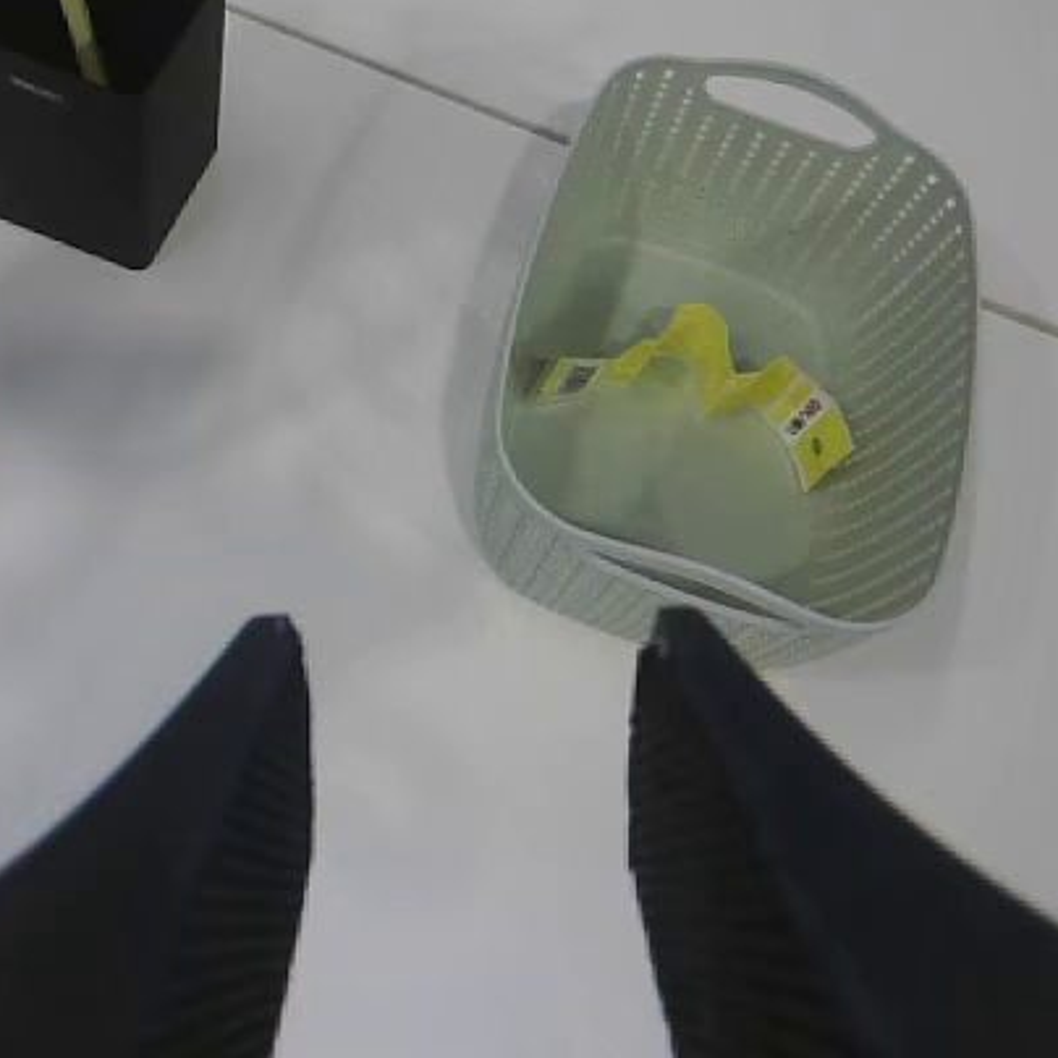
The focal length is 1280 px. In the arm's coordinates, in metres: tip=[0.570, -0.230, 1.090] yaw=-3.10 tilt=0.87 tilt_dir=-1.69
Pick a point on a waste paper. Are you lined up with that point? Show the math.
Waste paper: at (705, 331)
Spot straight below the gripper: (267, 881)
Offset right in the image ≈ 0.156 m
Offset up in the image ≈ 0.195 m
Image right, in the arm's axes = (cos(yaw), sin(yaw)) = (cos(-3.10), sin(-3.10)) = (-0.999, -0.042)
Image up, in the arm's axes = (-sin(yaw), cos(yaw)) = (0.042, -0.999)
Move = offset right · image right + offset up · image up = 0.156 · (-0.999, -0.042) + 0.195 · (0.042, -0.999) = (-0.148, -0.201) m
Target = tip + move = (0.570, -0.230) + (-0.148, -0.201) = (0.422, -0.431) m
Distance to move = √((-0.148)² + (-0.201)²) = 0.250 m
Lined up (within 0.02 m)? 0.250 ≥ 0.02, so no
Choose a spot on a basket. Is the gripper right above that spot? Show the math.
Basket: at (894, 197)
Spot straight below the gripper: (267, 881)
Offset right in the image ≈ 0.224 m
Offset up in the image ≈ 0.240 m
Image right, in the arm's axes = (cos(yaw), sin(yaw)) = (cos(-3.10), sin(-3.10)) = (-0.999, -0.042)
Image up, in the arm's axes = (-sin(yaw), cos(yaw)) = (0.042, -0.999)
Move = offset right · image right + offset up · image up = 0.224 · (-0.999, -0.042) + 0.240 · (0.042, -0.999) = (-0.214, -0.249) m
Target = tip + move = (0.570, -0.230) + (-0.214, -0.249) = (0.356, -0.479) m
Distance to move = √((-0.214)² + (-0.249)²) = 0.328 m
Lined up (within 0.02 m)? 0.328 ≥ 0.02, so no
